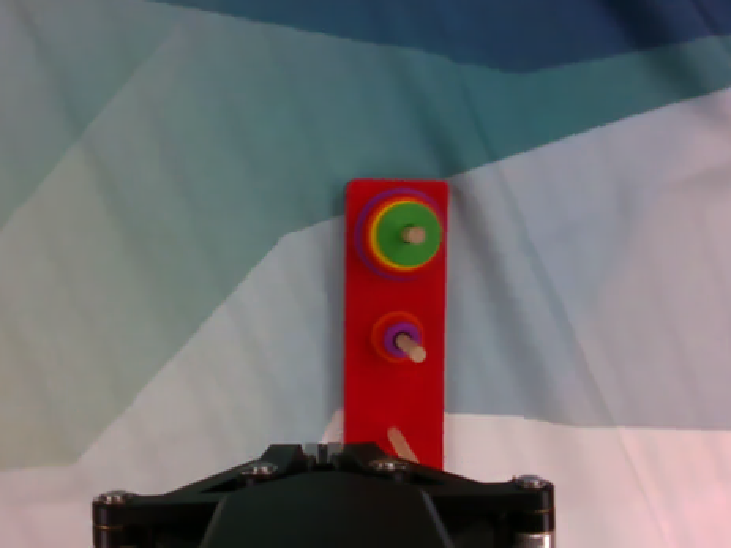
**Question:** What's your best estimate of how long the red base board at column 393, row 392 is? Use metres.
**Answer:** close to 0.144 metres

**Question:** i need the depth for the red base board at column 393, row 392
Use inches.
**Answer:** Roughly 16.4 inches from the viewpoint.

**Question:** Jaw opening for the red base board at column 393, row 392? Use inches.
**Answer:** Probably around 2.3 inches.

